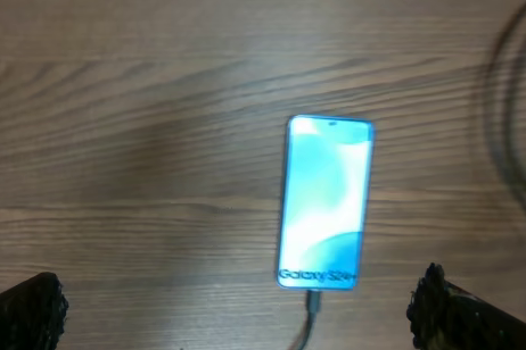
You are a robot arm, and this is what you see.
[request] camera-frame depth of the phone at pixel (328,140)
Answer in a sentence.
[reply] From the viewpoint of this photo, the phone at pixel (328,140) is 325 millimetres away.
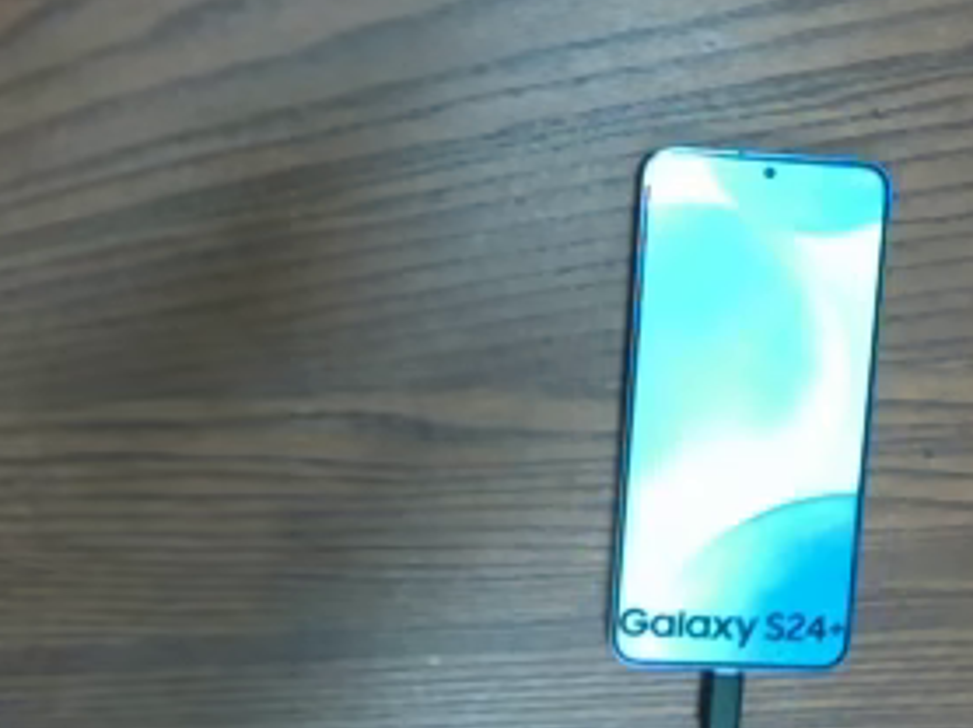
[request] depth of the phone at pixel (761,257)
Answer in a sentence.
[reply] From the viewpoint of this photo, the phone at pixel (761,257) is 340 millimetres away.
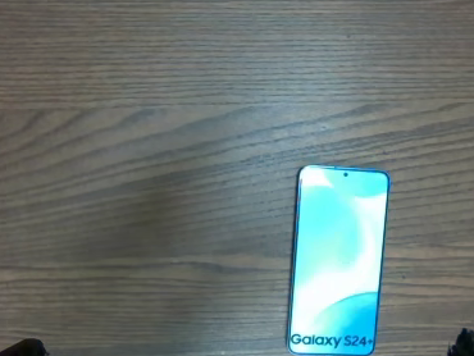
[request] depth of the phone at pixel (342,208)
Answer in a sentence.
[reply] From the viewpoint of this photo, the phone at pixel (342,208) is 340 millimetres away.
